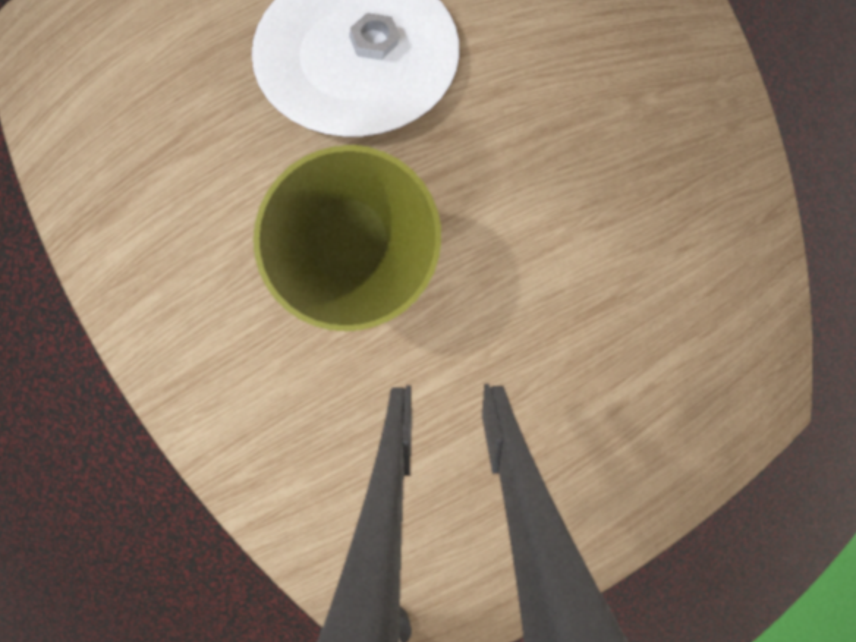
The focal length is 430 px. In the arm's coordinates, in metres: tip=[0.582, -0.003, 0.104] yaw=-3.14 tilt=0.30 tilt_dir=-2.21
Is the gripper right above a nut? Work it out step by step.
Nut: pixel (374, 25)
Where the gripper would land: (383, 302)
Offset right in the image: about -0.007 m
Offset up in the image: about 0.213 m
Image right, in the arm's axes = (cos(yaw), sin(yaw)) = (cos(-3.14), sin(-3.14)) = (-1.000, -0.002)
Image up, in the arm's axes = (-sin(yaw), cos(yaw)) = (0.002, -1.000)
Move = offset right * image right + offset up * image up = -0.007 * (-1.000, -0.002) + 0.213 * (0.002, -1.000) = (0.007, -0.213) m
Goal = tip + move = (0.582, -0.003) + (0.007, -0.213) = (0.589, -0.216) m
Length of the move = sqrt(0.007^2 + (-0.213)^2) = 0.213 m
Lined up (within 0.02 m)? 0.213 >= 0.02, so no
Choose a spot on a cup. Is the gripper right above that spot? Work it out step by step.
Cup: pixel (346, 238)
Where the gripper would land: (383, 302)
Offset right in the image: about -0.026 m
Offset up in the image: about 0.048 m
Image right, in the arm's axes = (cos(yaw), sin(yaw)) = (cos(-3.14), sin(-3.14)) = (-1.000, -0.002)
Image up, in the arm's axes = (-sin(yaw), cos(yaw)) = (0.002, -1.000)
Move = offset right * image right + offset up * image up = -0.026 * (-1.000, -0.002) + 0.048 * (0.002, -1.000) = (0.026, -0.048) m
Goal = tip + move = (0.582, -0.003) + (0.026, -0.048) = (0.608, -0.051) m
Length of the move = sqrt(0.026^2 + (-0.048)^2) = 0.055 m
Lined up (within 0.02 m)? 0.055 >= 0.02, so no
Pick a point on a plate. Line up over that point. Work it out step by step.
Plate: pixel (329, 65)
Where the gripper would land: (383, 302)
Offset right in the image: about -0.039 m
Offset up in the image: about 0.182 m
Image right, in the arm's axes = (cos(yaw), sin(yaw)) = (cos(-3.14), sin(-3.14)) = (-1.000, -0.002)
Image up, in the arm's axes = (-sin(yaw), cos(yaw)) = (0.002, -1.000)
Move = offset right * image right + offset up * image up = -0.039 * (-1.000, -0.002) + 0.182 * (0.002, -1.000) = (0.039, -0.182) m
Goal = tip + move = (0.582, -0.003) + (0.039, -0.182) = (0.621, -0.185) m
Length of the move = sqrt(0.039^2 + (-0.182)^2) = 0.186 m
Lined up already (within 0.02 m)? 0.186 >= 0.02, so no
